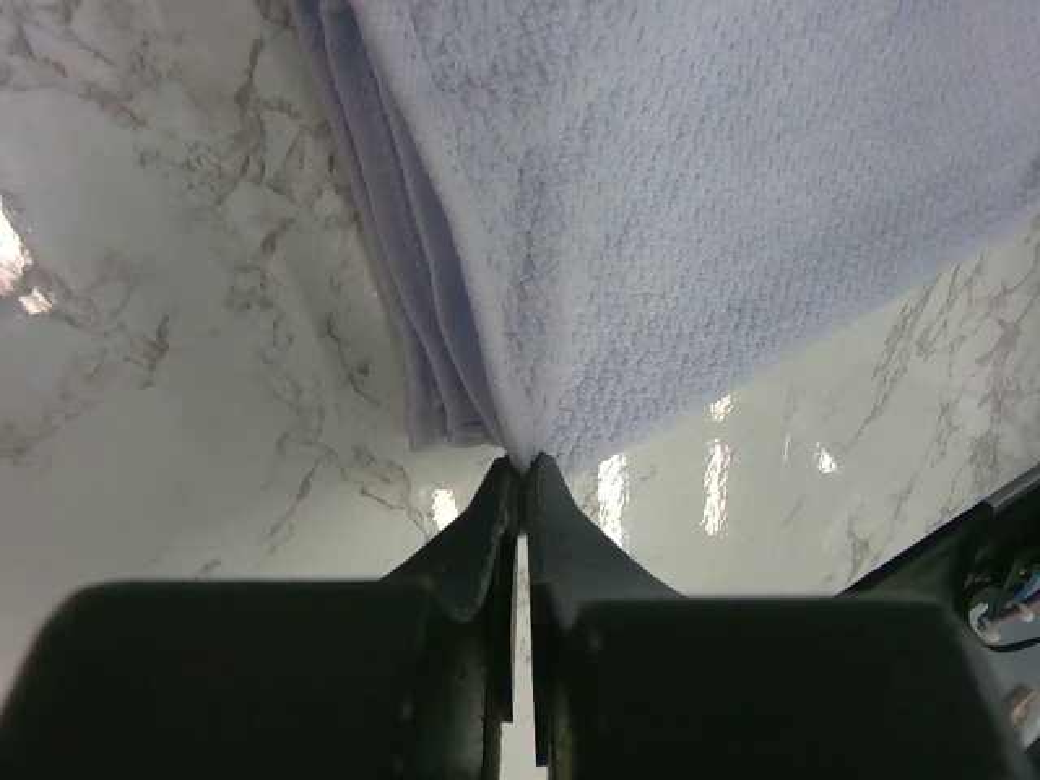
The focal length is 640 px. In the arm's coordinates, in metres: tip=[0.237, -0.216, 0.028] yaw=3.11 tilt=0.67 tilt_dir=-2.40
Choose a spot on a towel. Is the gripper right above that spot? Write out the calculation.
Towel: at (626, 199)
Where the gripper would land: (495, 446)
Gap right in the image ≈ 0.035 m
Gap up in the image ≈ 0.057 m
Image right, in the arm's axes = (cos(yaw), sin(yaw)) = (cos(3.11), sin(3.11)) = (-1.000, 0.032)
Image up, in the arm's axes = (-sin(yaw), cos(yaw)) = (-0.032, -1.000)
Move = gap right × image right + gap up × image up = 0.035 × (-1.000, 0.032) + 0.057 × (-0.032, -1.000) = (-0.037, -0.056) m
Target = tip + move = (0.237, -0.216) + (-0.037, -0.056) = (0.200, -0.272) m
Distance to move = √((-0.037)² + (-0.056)²) = 0.067 m
Lined up (within 0.02 m)? 0.067 ≥ 0.02, so no
